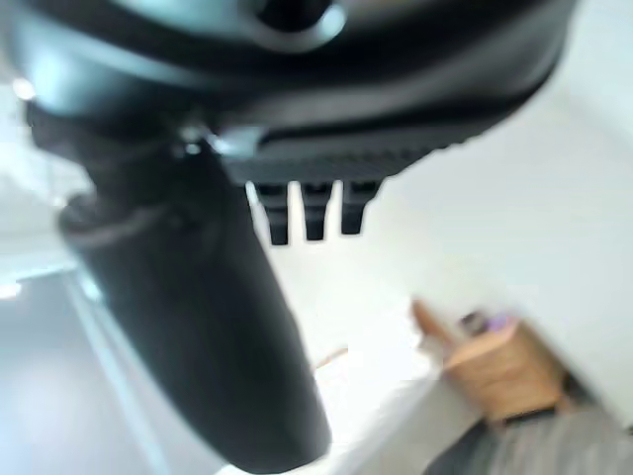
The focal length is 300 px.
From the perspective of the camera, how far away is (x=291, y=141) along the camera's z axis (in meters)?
0.067

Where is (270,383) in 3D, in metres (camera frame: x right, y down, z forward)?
(-0.012, 0.035, 0.077)

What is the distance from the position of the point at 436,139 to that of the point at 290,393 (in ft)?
0.238

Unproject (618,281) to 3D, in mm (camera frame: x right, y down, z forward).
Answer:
(1037, 117, 1013)

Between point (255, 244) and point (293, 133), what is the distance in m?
0.027

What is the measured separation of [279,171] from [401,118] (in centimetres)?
3.5

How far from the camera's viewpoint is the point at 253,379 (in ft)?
0.245

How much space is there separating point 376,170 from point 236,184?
3.7 centimetres

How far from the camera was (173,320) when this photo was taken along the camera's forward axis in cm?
6.8

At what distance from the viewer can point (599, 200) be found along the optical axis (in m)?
0.974

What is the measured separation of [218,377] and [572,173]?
1.309 metres

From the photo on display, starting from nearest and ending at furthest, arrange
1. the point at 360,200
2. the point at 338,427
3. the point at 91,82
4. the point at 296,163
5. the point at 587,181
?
the point at 91,82
the point at 296,163
the point at 360,200
the point at 587,181
the point at 338,427

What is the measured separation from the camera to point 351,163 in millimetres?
77

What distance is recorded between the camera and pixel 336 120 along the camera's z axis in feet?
0.202

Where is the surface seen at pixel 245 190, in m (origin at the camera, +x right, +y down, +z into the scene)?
(-0.017, -0.014, 0.073)

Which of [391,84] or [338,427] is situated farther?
[338,427]

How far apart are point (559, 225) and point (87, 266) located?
137.0 cm

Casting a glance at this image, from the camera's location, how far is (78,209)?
0.063 meters

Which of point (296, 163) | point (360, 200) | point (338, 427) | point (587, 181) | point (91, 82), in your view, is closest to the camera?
point (91, 82)

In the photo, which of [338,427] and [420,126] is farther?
[338,427]

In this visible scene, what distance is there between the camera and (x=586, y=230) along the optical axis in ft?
3.360

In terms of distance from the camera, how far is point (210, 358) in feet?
0.234

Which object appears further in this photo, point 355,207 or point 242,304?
point 355,207
